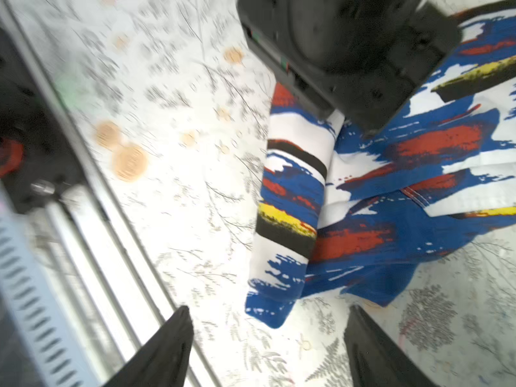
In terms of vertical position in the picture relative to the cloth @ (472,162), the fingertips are further down.
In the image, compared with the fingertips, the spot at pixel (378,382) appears lower.
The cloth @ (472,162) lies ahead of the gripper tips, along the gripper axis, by 14 centimeters.
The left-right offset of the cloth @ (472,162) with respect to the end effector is 20 centimeters to the right.
